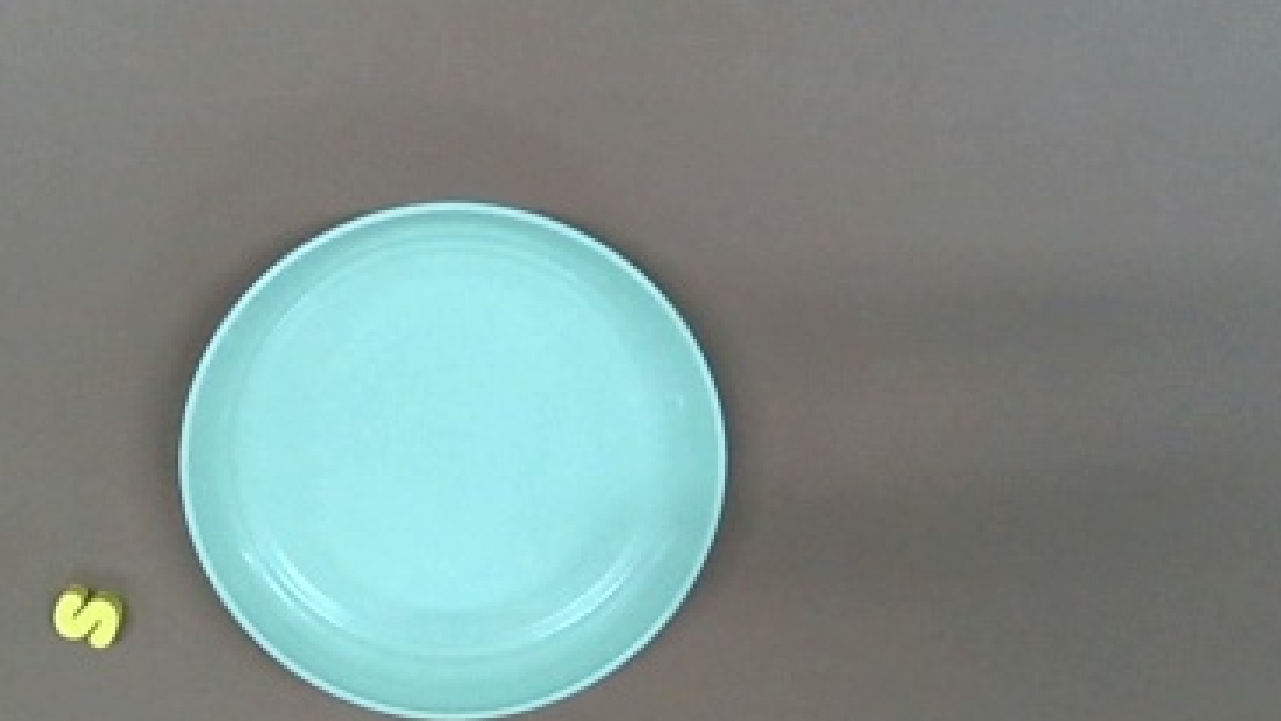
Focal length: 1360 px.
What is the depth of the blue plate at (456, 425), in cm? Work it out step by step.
Real size ≈ 19.6 cm
Edges: (183, 462), (722, 462)
Size in pixels = 722 - 183 = 539 px
Depth = focal length · real size / size in pixels = 1360 · 19.6 / 539 = 49.5 cm
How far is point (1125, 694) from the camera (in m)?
0.553
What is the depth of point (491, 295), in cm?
49.8
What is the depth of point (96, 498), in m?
0.515
